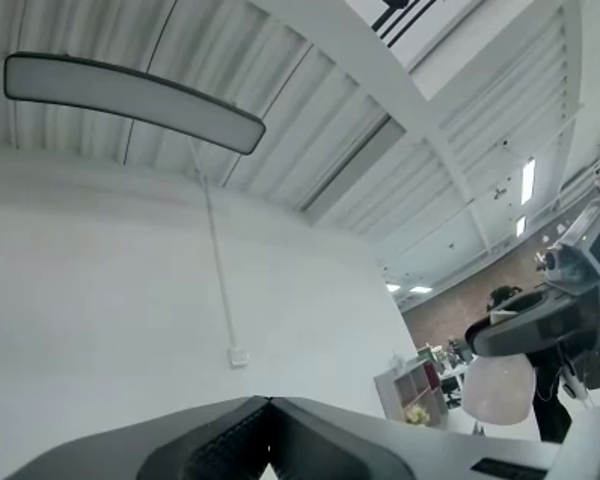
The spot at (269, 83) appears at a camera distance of 1.28 m.
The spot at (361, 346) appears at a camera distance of 1.59 m.
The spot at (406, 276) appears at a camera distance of 5.11 m.
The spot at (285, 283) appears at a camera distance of 1.49 m.
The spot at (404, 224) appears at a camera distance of 3.18 m.
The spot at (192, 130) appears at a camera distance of 0.98 m.
